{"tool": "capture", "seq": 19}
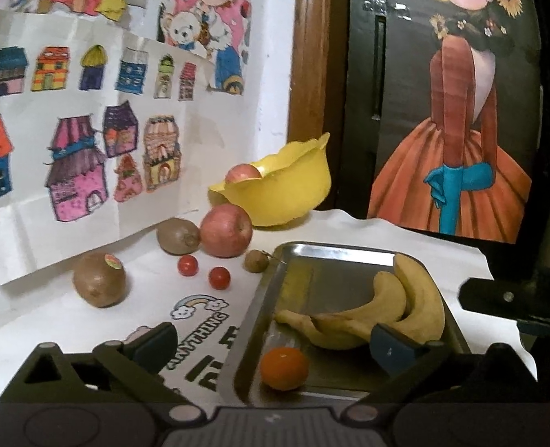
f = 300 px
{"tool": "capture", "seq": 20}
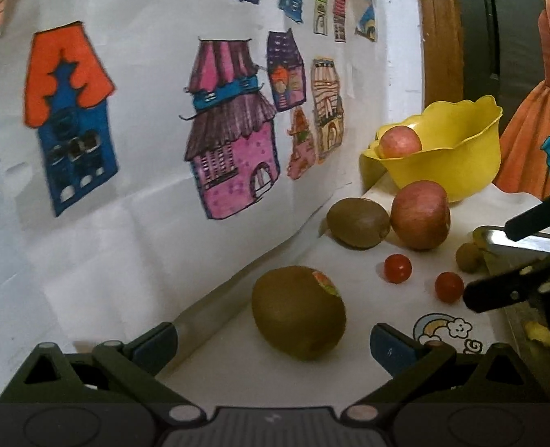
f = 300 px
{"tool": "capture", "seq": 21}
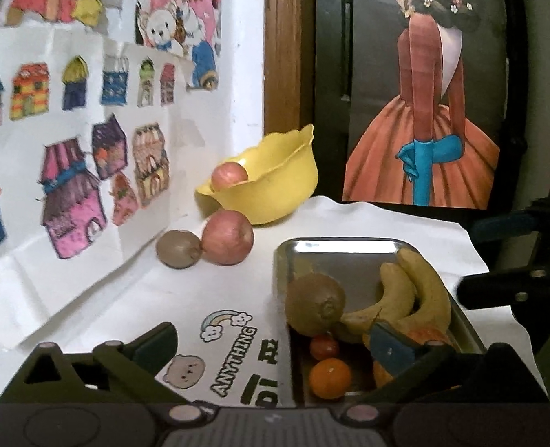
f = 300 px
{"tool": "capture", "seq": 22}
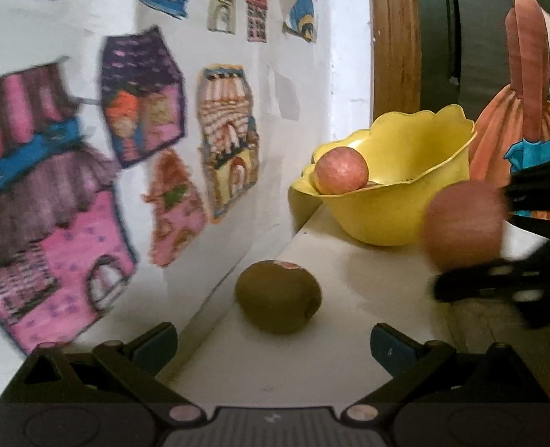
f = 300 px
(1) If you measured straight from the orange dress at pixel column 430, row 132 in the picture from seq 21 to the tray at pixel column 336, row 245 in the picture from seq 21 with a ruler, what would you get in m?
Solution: 0.655m
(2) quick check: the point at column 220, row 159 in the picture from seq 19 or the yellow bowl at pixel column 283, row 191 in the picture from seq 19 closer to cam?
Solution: the yellow bowl at pixel column 283, row 191 in the picture from seq 19
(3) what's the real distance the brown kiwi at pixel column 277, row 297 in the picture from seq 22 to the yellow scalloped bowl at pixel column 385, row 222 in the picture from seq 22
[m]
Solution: 0.140m
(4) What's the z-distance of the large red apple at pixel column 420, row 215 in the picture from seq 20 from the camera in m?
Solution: 0.259m
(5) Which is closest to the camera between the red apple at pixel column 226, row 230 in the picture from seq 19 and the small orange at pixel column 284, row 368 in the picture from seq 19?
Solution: the small orange
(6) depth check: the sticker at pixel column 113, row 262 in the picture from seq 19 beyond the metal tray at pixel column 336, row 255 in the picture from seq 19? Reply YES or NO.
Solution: NO
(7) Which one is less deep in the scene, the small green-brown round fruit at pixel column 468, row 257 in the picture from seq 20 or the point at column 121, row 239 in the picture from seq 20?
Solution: the point at column 121, row 239 in the picture from seq 20
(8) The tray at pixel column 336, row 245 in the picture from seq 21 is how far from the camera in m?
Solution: 0.438m
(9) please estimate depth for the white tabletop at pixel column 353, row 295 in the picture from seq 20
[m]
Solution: 0.231m
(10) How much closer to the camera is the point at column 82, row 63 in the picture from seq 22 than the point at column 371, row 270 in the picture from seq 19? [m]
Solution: 0.300m
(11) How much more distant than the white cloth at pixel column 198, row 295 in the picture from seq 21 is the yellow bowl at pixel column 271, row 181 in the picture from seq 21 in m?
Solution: 0.100m
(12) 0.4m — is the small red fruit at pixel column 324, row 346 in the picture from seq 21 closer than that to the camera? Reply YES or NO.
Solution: YES
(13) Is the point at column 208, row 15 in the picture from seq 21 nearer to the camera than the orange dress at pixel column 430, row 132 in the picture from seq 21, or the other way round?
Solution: the point at column 208, row 15 in the picture from seq 21
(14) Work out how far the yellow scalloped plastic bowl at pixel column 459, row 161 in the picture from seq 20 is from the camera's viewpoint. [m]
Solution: 0.300m
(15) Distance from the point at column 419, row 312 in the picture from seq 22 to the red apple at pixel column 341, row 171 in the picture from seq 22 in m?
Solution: 0.165m
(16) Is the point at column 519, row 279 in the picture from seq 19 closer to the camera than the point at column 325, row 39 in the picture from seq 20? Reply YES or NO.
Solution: NO
